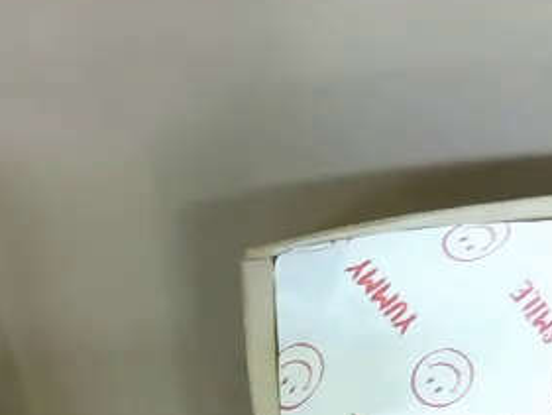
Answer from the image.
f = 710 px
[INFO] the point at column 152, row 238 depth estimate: 17.7 cm.
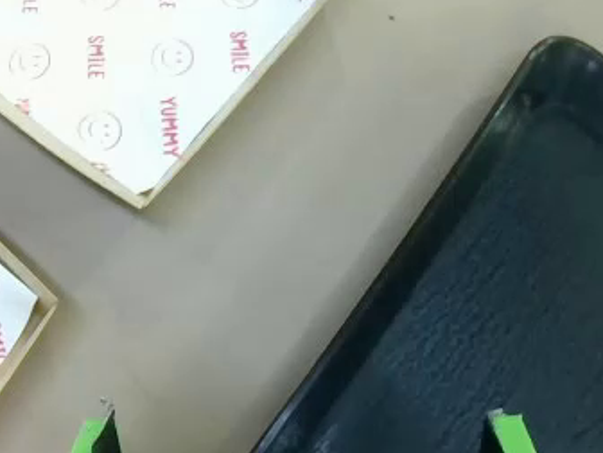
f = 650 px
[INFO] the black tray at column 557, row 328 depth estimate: 26.6 cm.
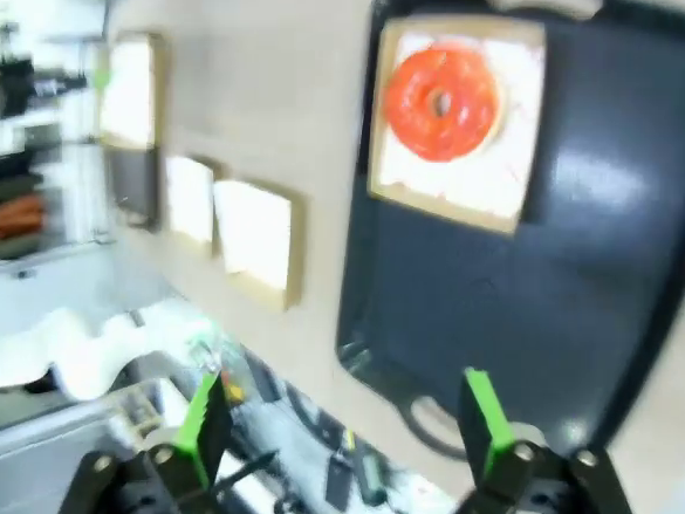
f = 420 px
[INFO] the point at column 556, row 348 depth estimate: 30.5 cm.
